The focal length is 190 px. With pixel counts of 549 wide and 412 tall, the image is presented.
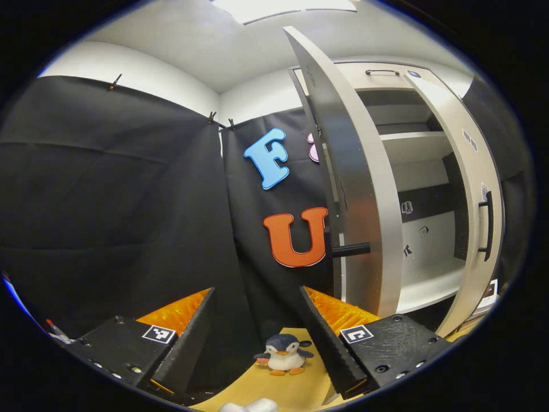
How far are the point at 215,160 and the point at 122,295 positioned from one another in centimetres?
83.3

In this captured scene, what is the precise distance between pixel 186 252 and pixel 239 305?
1.441 ft

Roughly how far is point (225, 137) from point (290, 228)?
2.390 feet

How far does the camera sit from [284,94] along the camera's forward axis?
4.501 feet

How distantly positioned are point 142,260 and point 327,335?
632mm

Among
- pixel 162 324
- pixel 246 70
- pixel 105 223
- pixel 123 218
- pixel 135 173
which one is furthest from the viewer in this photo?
pixel 246 70

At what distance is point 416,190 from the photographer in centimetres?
47.3

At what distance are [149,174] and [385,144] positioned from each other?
0.758m

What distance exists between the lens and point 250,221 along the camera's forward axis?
92.8cm

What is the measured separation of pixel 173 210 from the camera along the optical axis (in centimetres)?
63.8

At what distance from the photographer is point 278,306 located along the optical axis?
2.851ft

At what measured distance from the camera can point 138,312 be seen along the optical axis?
38.2 cm

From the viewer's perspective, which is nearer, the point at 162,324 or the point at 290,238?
the point at 162,324

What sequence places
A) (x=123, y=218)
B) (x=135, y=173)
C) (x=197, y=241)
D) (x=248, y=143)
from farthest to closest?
1. (x=248, y=143)
2. (x=197, y=241)
3. (x=135, y=173)
4. (x=123, y=218)

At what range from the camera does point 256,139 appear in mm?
989

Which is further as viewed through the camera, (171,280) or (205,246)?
(205,246)

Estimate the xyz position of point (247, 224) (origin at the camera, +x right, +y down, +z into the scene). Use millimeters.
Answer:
(-136, 105, 926)

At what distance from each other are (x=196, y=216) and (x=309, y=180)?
22.15 inches

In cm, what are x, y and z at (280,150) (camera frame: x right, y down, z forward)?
(3.6, -33.7, 93.4)

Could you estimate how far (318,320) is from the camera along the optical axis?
0.284 ft

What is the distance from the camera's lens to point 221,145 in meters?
1.014

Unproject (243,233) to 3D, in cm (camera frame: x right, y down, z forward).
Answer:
(-15.6, 16.2, 91.7)

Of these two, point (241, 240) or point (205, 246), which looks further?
point (241, 240)
